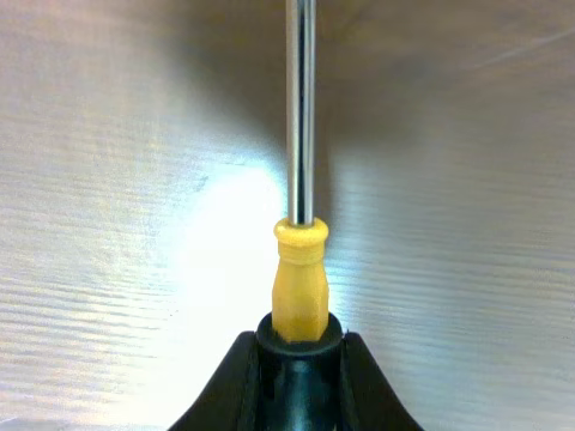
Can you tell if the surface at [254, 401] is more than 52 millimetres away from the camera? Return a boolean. true
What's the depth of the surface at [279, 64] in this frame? about 150 millimetres
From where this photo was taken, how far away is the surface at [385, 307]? about 189 millimetres
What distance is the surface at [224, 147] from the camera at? about 163 millimetres
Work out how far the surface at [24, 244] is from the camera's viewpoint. about 181 millimetres
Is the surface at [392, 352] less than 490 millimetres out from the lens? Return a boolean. true
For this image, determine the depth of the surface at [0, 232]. about 179 millimetres
